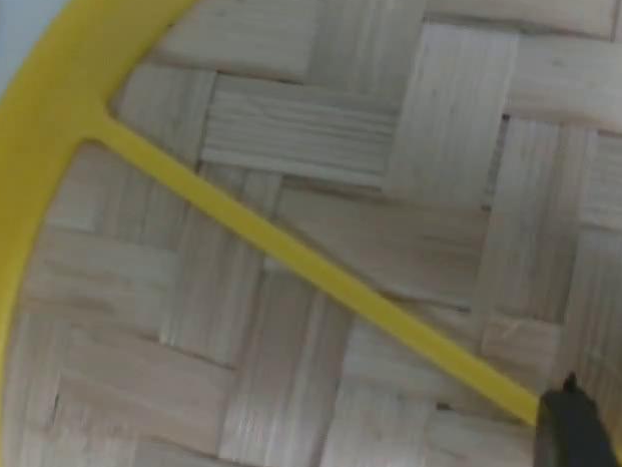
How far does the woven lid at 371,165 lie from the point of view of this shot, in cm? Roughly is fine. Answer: About 16 centimeters.
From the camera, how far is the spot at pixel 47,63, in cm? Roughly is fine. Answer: Roughly 16 centimeters.
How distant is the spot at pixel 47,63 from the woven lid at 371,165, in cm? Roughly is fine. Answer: That's roughly 6 centimeters.
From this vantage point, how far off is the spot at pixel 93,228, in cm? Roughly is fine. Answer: Depth: 16 centimeters.
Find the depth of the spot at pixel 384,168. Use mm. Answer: The camera is 157 millimeters from the spot at pixel 384,168.
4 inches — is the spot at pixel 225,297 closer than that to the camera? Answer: No.
